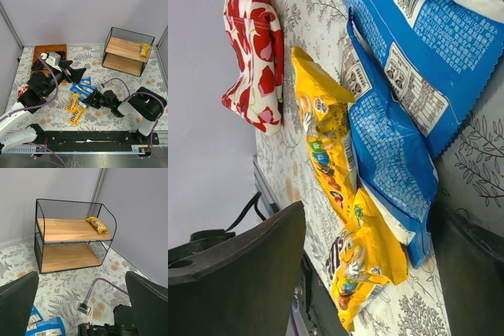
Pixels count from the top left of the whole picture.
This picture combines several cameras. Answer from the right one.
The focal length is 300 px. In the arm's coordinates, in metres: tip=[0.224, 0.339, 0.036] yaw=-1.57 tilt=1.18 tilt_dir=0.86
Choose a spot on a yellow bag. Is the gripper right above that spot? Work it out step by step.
Yellow bag: at (369, 269)
Where the gripper would land: (385, 205)
Gap right in the picture ~ -0.013 m
Gap up in the picture ~ -0.042 m
Picture right, in the arm's axes = (cos(yaw), sin(yaw)) = (cos(-1.57), sin(-1.57)) = (0.001, -1.000)
Picture up, in the arm's axes = (-sin(yaw), cos(yaw)) = (1.000, 0.001)
Move = gap right * picture right + gap up * picture up = -0.013 * (0.001, -1.000) + (-0.042) * (1.000, 0.001) = (-0.042, 0.013) m
Goal = tip + move = (0.224, 0.339) + (-0.042, 0.013) = (0.182, 0.352) m
Distance to move = sqrt((-0.042)**2 + 0.013**2) = 0.044 m
Lined up (within 0.02 m)? 0.044 >= 0.02, so no
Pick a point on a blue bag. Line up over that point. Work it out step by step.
Blue bag: at (393, 157)
Where the gripper would land: (385, 205)
Gap right in the picture ~ 0.007 m
Gap up in the picture ~ 0.026 m
Picture right, in the arm's axes = (cos(yaw), sin(yaw)) = (cos(-1.57), sin(-1.57)) = (0.001, -1.000)
Picture up, in the arm's axes = (-sin(yaw), cos(yaw)) = (1.000, 0.001)
Move = gap right * picture right + gap up * picture up = 0.007 * (0.001, -1.000) + 0.026 * (1.000, 0.001) = (0.026, -0.007) m
Goal = tip + move = (0.224, 0.339) + (0.026, -0.007) = (0.250, 0.332) m
Distance to move = sqrt(0.026**2 + (-0.007)**2) = 0.027 m
Lined up before moving (within 0.02 m)? 0.027 >= 0.02, so no
